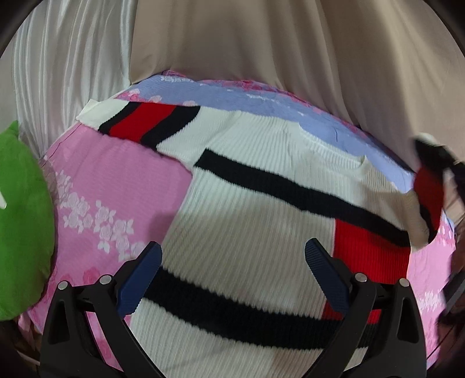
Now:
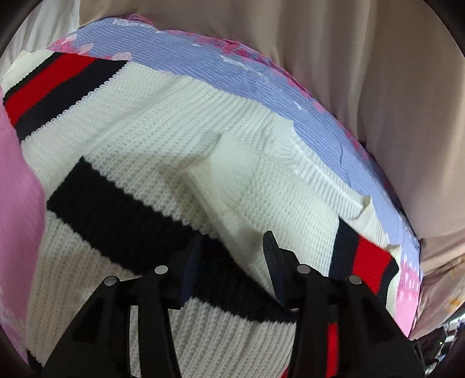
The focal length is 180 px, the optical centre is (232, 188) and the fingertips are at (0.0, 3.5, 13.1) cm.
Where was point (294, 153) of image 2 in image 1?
[303, 139]
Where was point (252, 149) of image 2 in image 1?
[280, 139]
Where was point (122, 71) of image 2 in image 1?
[200, 111]
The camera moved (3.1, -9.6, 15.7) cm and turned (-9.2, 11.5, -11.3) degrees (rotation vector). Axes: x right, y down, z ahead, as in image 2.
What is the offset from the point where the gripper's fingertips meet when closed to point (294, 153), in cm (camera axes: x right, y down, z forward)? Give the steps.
Same point in image 1: (303, 139)
Lens distortion: too large to triangulate
Estimated depth ≈ 20.0 cm
Right of the camera ≈ 7.3 cm
Down from the camera ≈ -4.1 cm
From the fingertips = (right, down, depth) − fingertips = (7.3, -4.1, 20.0) − (0.0, 3.5, 13.1) = (7.3, -7.6, 6.9) cm
Between the fingers? no
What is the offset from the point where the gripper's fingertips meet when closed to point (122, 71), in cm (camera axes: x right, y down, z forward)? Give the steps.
Same point in image 1: (200, 111)
Lens distortion: too large to triangulate
Estimated depth ≈ 13.9 cm
Right of the camera ≈ -12.2 cm
Down from the camera ≈ -13.1 cm
From the fingertips = (right, down, depth) − fingertips = (-12.2, -13.1, 13.9) − (0.0, 3.5, 13.1) = (-12.2, -16.6, 0.8) cm
Between the fingers? no
